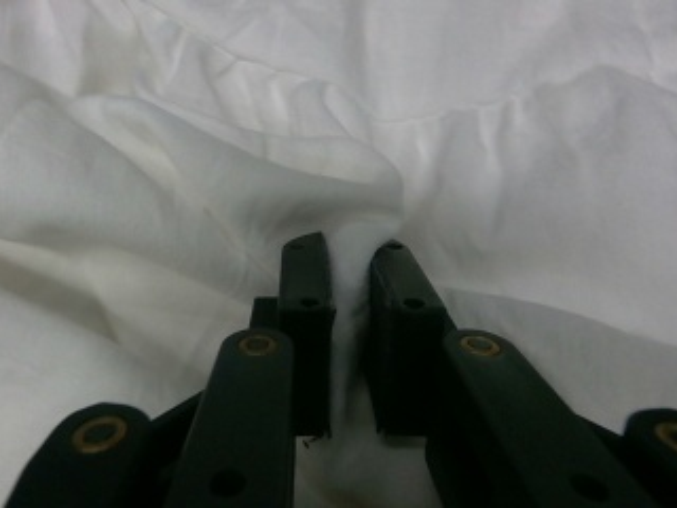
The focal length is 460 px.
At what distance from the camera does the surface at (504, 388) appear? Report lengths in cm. 6.5 centimeters
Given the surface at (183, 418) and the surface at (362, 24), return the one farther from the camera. The surface at (362, 24)
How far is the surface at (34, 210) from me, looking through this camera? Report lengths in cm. 12.7 centimeters
